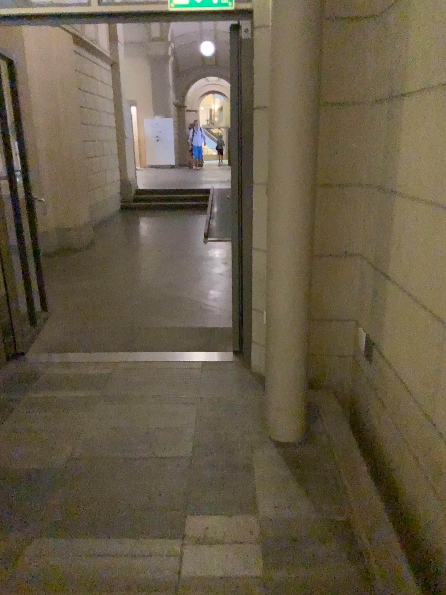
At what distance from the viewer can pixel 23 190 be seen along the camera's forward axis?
3695 millimetres

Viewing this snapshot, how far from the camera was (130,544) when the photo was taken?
1.89m

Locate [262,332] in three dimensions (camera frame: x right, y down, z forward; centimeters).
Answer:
(25, 26, 305)

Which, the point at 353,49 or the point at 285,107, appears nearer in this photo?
the point at 285,107

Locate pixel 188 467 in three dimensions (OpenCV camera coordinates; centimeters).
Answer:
(-16, 83, 233)

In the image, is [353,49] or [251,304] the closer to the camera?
[353,49]

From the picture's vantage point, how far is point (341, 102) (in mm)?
2594

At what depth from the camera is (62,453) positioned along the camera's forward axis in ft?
7.99

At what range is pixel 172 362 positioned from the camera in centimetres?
342

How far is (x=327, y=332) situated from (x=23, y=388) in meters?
1.92

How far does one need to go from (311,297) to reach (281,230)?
0.88 meters

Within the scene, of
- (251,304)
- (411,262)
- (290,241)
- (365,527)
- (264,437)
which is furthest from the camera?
(251,304)

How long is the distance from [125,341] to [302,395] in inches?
63.6

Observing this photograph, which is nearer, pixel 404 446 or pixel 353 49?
pixel 404 446

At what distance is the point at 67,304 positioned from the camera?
4.56m

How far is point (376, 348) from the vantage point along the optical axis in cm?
250

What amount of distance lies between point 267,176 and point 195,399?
1358 mm

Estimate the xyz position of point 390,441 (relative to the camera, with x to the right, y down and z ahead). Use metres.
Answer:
(0.78, 0.69, 2.27)

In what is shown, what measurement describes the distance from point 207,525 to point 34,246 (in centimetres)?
254

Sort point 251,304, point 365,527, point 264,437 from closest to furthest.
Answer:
point 365,527, point 264,437, point 251,304

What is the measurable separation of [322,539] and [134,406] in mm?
1344

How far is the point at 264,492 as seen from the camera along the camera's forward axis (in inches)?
85.0

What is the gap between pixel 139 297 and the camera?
474 centimetres
